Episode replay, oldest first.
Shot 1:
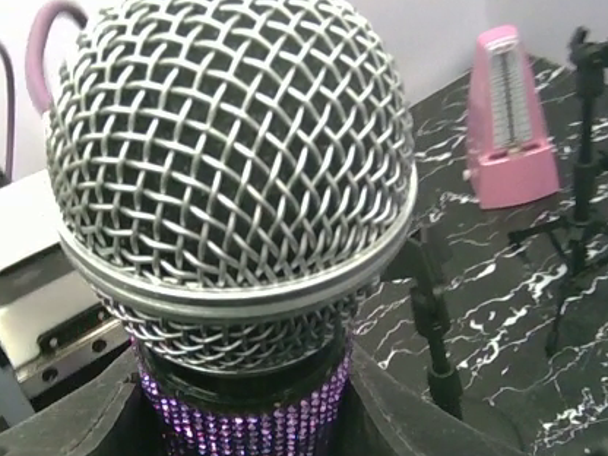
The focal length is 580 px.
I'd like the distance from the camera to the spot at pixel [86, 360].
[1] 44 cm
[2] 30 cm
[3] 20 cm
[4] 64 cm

3

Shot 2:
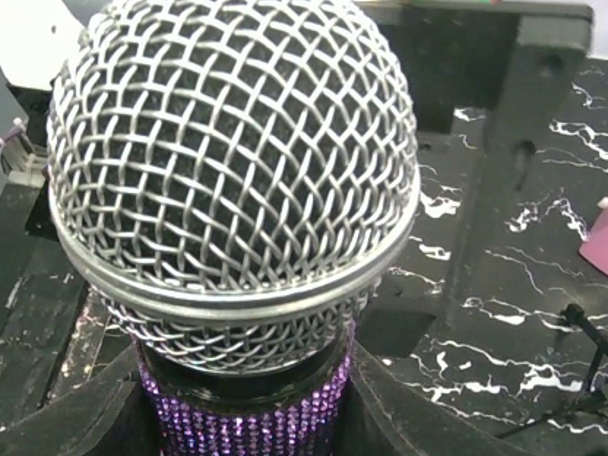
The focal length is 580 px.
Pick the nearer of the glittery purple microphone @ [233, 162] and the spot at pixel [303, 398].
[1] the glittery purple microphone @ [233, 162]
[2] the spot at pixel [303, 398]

1

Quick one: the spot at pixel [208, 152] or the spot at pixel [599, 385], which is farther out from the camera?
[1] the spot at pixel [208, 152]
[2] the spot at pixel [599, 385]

2

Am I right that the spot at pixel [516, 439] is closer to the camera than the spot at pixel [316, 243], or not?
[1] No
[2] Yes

1

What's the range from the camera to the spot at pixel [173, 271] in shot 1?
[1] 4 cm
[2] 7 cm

2

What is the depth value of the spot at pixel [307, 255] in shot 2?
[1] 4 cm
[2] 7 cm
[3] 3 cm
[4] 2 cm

2

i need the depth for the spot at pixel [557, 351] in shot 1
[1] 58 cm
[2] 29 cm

1

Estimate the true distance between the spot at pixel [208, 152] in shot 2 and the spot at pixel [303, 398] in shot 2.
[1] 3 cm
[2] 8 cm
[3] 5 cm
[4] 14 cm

3

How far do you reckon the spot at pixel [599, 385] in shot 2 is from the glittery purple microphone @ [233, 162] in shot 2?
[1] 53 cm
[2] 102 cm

1

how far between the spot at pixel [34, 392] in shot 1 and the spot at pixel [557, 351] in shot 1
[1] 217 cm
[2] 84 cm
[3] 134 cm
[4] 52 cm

4

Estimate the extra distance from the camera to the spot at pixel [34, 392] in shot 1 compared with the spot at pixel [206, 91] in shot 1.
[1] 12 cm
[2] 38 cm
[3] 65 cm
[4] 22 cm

1

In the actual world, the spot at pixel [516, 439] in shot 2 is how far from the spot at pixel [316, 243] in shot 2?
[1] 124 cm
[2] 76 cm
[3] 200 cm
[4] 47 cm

4

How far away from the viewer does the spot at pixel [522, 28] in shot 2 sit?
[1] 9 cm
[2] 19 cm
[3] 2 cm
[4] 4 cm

2

